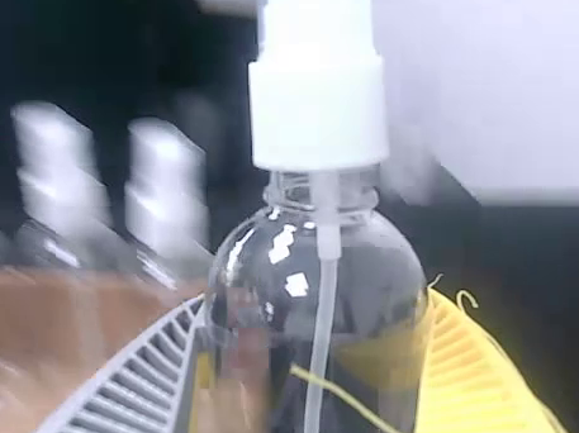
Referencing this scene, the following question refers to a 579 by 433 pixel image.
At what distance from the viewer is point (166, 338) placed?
0.364 feet

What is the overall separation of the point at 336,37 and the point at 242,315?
0.169 feet

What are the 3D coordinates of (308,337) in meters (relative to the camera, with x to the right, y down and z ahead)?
(0.003, 0.022, 0.103)

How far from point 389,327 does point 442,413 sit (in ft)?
0.06

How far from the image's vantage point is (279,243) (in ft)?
0.34

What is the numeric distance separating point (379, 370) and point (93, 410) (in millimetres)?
49

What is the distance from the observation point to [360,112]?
0.10 m

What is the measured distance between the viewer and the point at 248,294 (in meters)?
0.10

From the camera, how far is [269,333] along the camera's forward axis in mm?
104

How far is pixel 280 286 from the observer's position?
0.334 ft

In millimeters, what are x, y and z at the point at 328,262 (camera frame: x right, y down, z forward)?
(7, 8, 103)

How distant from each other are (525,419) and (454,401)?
1.1cm

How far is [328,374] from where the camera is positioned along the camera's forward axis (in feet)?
0.34

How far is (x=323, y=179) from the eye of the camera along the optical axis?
0.10m
